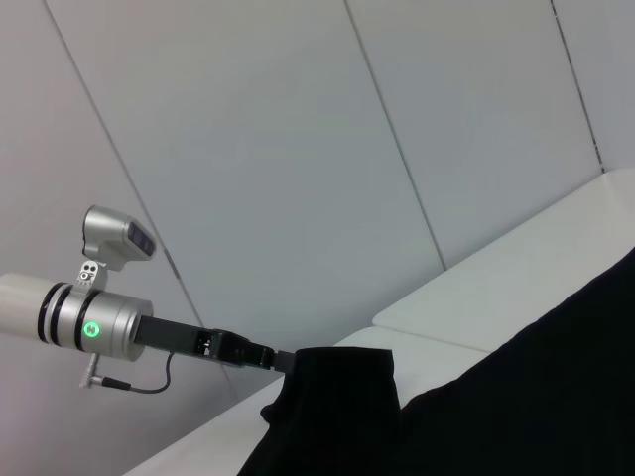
From the viewpoint of this photo, the spot at pixel (466, 178) is 101.5cm away.
The image puts the spot at pixel (28, 408) at a depth of 79.5cm.
The range from the camera to the spot at pixel (206, 59) is 84.2cm.
The camera is separated from the spot at pixel (366, 345) by 83.0cm.
The spot at pixel (421, 249) sits 99.2cm from the camera.
The segment joining the spot at pixel (466, 178) and the spot at pixel (366, 345) has a length of 36.0cm.
